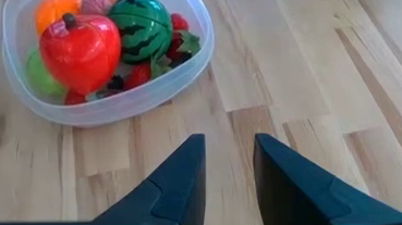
The camera's distance to the red apple at pixel (x=78, y=47) comes out to 245 mm.
The actual distance between the green melon at pixel (x=140, y=23) and the red apple at pixel (x=78, y=47) is close to 55 mm.
A string stretched from the spot at pixel (x=23, y=11) to the spot at pixel (x=247, y=26) would measure 216 mm.
Between the green melon at pixel (x=140, y=23) and the spot at pixel (x=247, y=26), the one that comes first in depth is the green melon at pixel (x=140, y=23).
The spot at pixel (x=284, y=56) has a depth from the camera of 345 mm.
The photo places the spot at pixel (x=23, y=11) at a depth of 319 mm.
Of the spot at pixel (x=50, y=193) and the spot at pixel (x=267, y=98), the camera is farther from the spot at pixel (x=267, y=98).
The distance between the lens and the spot at pixel (x=80, y=205) is 272 mm.
